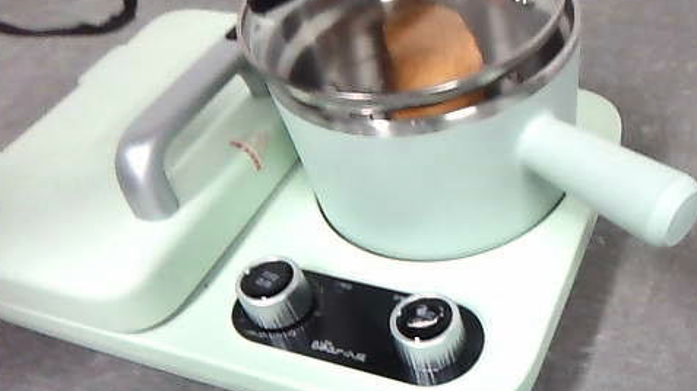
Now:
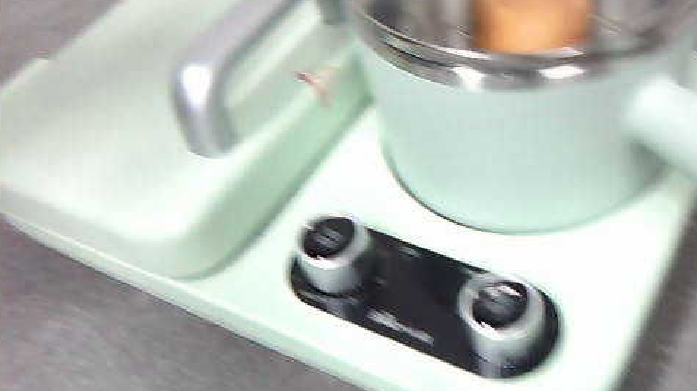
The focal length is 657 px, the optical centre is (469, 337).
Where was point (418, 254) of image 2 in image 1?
[349, 286]
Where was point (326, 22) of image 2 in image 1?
[255, 95]
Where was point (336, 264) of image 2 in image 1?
[274, 302]
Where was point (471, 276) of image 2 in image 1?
[399, 300]
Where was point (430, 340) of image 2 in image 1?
[366, 359]
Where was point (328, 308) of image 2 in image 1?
[271, 342]
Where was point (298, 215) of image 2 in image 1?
[240, 263]
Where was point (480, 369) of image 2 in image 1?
[412, 379]
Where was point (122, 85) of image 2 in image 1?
[68, 165]
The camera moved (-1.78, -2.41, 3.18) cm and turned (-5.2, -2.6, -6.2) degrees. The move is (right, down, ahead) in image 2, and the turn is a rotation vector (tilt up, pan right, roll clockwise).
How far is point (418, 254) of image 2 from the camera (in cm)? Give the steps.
In image 1: (349, 286)
Lens distortion: small
Corrected for the turn = (349, 286) rotated by (5.2, 2.6, 6.2) degrees = (388, 215)
Disparity in y = 215 - 254 = -39 px
Pixels from centre = 215 - 337 = -122 px
Depth = (focal length × move down - pixels from centre × move ahead) / disparity = (657 × (-2.41) - (-122) × 3.18) / (-39) = (-1583.37 - (-387.96)) / (-39) = -1195.41 / (-39) = 30.7 cm
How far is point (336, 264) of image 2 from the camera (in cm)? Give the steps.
In image 1: (274, 302)
Lens distortion: small
Corrected for the turn = (274, 302) rotated by (5.2, 2.6, 6.2) degrees = (312, 223)
Disparity in y = 223 - 264 = -41 px
Pixels from centre = 223 - 337 = -114 px
Depth = (focal length × move down - pixels from centre × move ahead) / disparity = (657 × (-2.41) - (-114) × 3.18) / (-41) = (-1583.37 - (-362.52)) / (-41) = -1220.85 / (-41) = 29.8 cm
